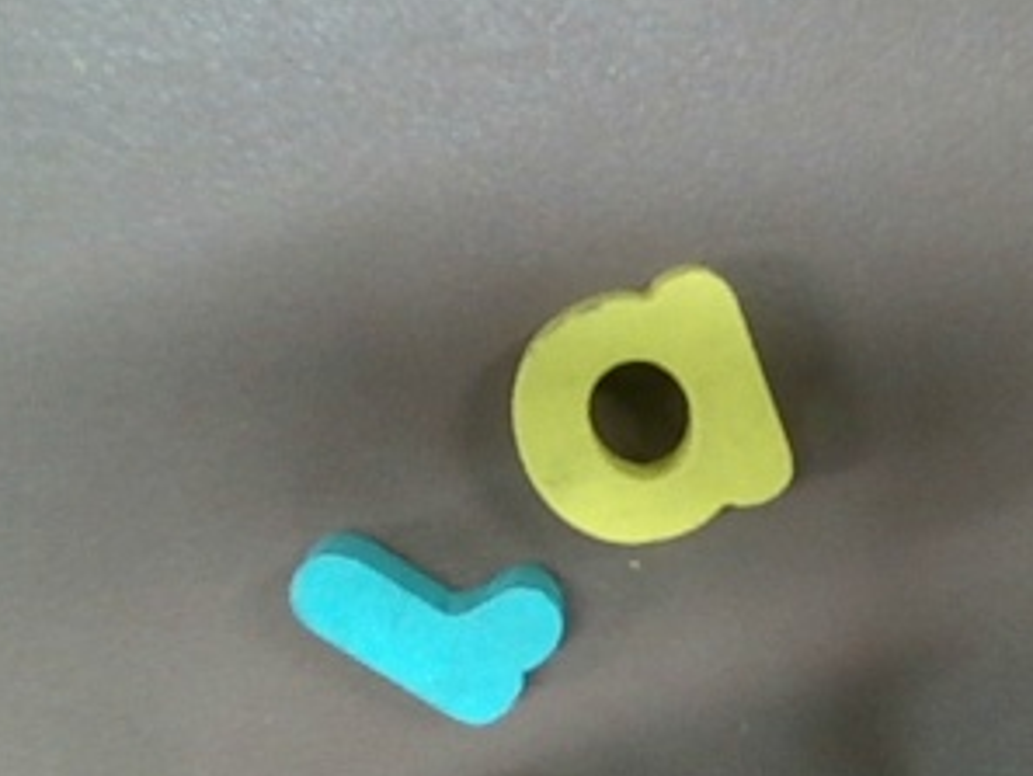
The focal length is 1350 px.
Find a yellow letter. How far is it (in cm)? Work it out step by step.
Pixel: (683, 328)
Edges: (524, 456), (760, 372)
Size in pixels = √((760 - 524)² + (456 - 372)²) = 251 px
Physical size ≈ 2.5 cm
Depth = focal length · physical size / size in pixels = 1350 · 2.5 / 251 = 13.4 cm
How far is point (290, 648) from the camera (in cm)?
14.3
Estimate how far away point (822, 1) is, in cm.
13.0
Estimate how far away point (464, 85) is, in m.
0.13
